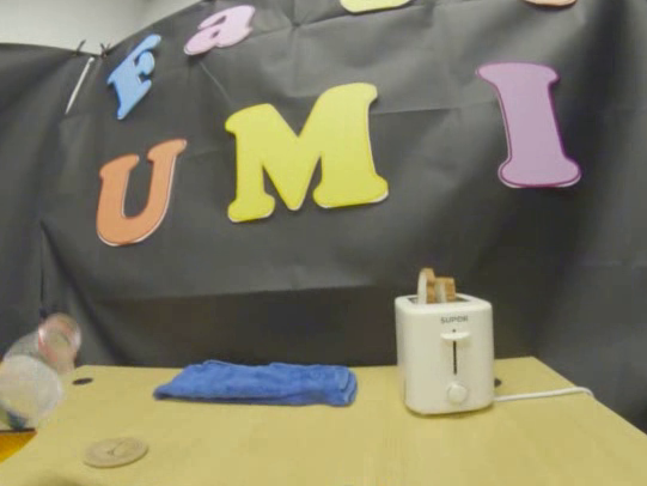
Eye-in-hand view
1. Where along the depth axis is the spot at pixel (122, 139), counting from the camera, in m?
1.02 meters
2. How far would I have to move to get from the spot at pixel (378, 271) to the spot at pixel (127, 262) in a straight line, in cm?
65 centimeters
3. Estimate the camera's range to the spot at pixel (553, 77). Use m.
0.60 meters
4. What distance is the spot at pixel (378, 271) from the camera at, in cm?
71 centimeters
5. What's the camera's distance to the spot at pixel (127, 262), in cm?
91 centimeters
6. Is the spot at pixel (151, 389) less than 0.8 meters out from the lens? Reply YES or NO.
YES
